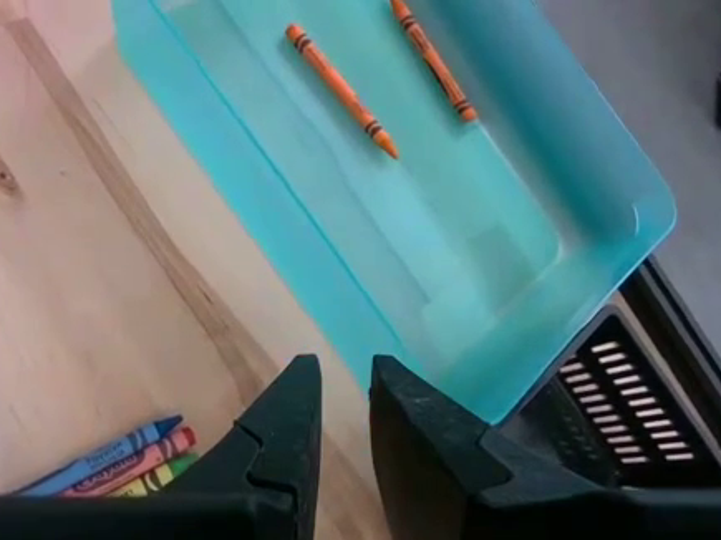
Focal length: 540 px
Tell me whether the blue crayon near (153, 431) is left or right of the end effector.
left
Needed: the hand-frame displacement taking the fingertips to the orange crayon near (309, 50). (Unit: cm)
0.8 to the left, 7.7 up, 22.2 forward
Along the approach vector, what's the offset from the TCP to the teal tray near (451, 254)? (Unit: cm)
19.4
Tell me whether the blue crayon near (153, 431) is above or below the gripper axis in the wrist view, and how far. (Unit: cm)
7.5 down
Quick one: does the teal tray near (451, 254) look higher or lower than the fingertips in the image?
higher
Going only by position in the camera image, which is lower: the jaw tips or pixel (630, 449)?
pixel (630, 449)
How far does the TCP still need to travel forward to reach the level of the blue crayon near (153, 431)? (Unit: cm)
9.1
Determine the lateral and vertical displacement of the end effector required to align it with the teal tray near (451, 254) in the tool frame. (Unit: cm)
7.2 to the right, 2.9 down
